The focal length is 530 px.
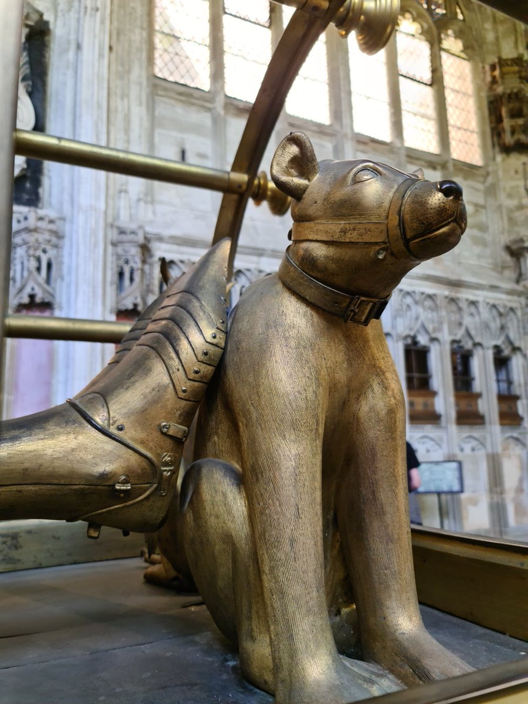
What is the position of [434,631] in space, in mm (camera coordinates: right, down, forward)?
(257, 422, 807)

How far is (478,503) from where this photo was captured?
13.9 ft

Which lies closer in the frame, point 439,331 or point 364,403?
point 364,403

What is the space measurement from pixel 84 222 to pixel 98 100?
2.45ft

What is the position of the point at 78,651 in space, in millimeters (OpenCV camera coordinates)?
(-238, 385, 688)

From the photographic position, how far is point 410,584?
0.64 m

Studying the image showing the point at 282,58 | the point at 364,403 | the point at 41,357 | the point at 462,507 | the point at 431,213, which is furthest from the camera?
the point at 462,507

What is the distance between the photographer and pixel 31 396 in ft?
9.05

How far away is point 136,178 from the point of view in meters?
3.41

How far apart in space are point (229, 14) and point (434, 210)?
160 inches

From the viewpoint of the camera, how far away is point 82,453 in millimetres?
570

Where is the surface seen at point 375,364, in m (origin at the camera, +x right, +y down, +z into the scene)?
(0.14, 0.02, 0.67)

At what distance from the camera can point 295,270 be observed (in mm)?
646

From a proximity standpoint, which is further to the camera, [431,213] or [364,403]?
[364,403]

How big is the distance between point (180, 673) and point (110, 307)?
262 cm

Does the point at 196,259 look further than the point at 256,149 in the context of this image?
Yes

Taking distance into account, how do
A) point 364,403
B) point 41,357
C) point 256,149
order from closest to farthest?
point 364,403 → point 256,149 → point 41,357

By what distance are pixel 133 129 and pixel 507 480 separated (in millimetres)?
3918

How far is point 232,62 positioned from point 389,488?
404cm

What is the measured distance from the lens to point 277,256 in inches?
147

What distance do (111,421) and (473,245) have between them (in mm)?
4758

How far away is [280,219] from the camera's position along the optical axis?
3.89 m

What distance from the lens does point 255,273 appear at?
3.63 metres
